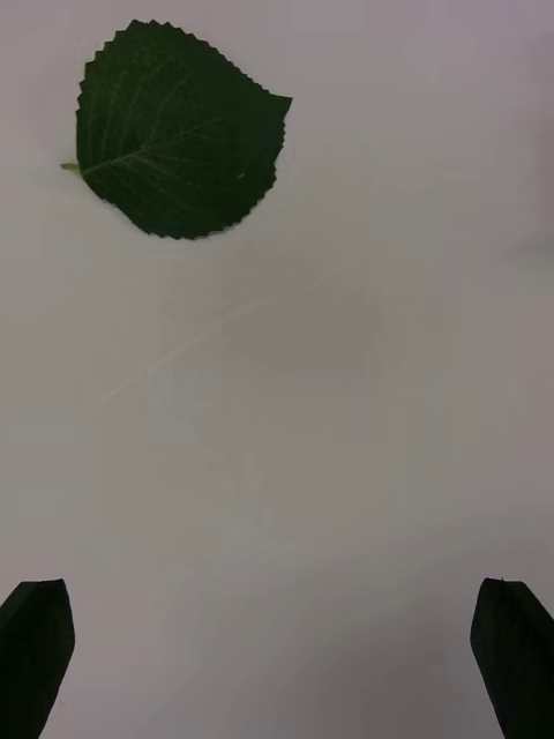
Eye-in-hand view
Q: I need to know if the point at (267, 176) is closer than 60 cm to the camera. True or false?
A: true
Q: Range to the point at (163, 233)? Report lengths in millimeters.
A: It's 222 mm away.
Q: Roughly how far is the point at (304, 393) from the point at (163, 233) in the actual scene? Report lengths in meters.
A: Looks like 0.104 m.
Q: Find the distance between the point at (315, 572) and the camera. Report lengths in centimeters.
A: 21.5 cm.
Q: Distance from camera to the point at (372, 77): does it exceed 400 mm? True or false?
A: false
